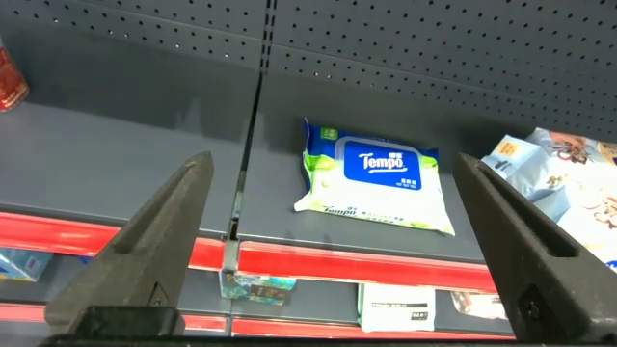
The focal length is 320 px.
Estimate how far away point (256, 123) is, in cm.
45.4
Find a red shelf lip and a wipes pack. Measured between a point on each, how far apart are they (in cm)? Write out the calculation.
Red shelf lip: pixel (271, 259), depth ≈ 35.2 cm
Wipes pack: pixel (373, 174), depth ≈ 37.7 cm
Gap across the image ≈ 15.2 cm
Depth gap = 37.7 − 35.2 = 2.5 cm
Total distance = √(gap across the image² + depth gap²) = √(15.2² + 2.5²) = 15.4 cm
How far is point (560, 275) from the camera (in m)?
0.07
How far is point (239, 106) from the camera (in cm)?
46.7
